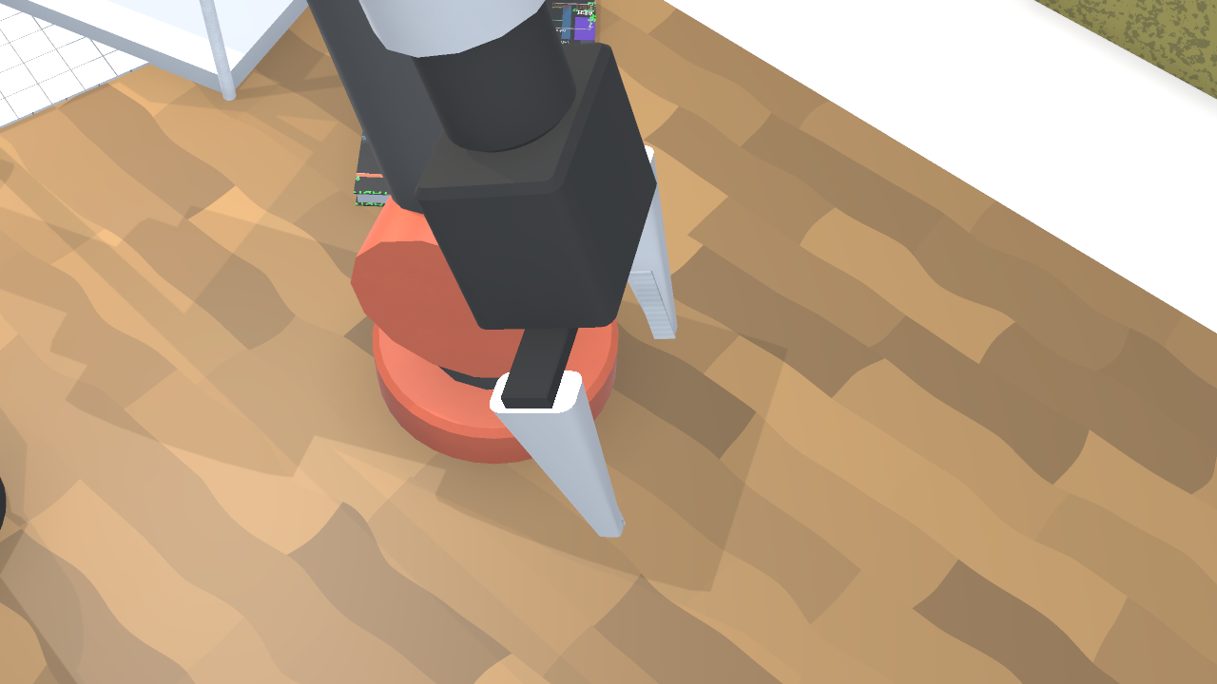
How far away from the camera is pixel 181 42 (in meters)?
0.985

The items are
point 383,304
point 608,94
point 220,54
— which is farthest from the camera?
point 220,54

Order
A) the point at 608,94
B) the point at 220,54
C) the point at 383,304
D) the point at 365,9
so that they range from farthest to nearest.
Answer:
the point at 220,54
the point at 383,304
the point at 608,94
the point at 365,9

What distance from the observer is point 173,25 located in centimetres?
99.4

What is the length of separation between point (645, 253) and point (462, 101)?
137 mm

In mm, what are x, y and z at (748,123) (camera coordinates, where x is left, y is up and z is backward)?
(-93, 144, -985)

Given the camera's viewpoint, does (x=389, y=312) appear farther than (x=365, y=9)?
Yes

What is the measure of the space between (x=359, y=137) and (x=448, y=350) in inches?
10.13

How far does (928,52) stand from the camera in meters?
1.914

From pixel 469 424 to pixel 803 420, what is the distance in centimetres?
19.4

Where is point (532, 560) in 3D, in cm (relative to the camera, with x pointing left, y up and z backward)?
(4.0, -11.7, -79.8)

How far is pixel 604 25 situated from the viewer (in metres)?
1.033

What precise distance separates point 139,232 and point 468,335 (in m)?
0.283

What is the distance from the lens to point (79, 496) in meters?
0.810

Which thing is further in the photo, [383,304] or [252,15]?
[252,15]

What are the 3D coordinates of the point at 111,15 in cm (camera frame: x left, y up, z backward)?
(33.2, 21.8, -99.7)

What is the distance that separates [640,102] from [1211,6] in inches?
43.41

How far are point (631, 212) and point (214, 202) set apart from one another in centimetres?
53.5

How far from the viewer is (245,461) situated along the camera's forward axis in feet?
2.710

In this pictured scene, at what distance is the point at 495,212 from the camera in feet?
1.374

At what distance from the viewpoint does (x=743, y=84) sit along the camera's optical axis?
1006 mm

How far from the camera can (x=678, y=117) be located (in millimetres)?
986
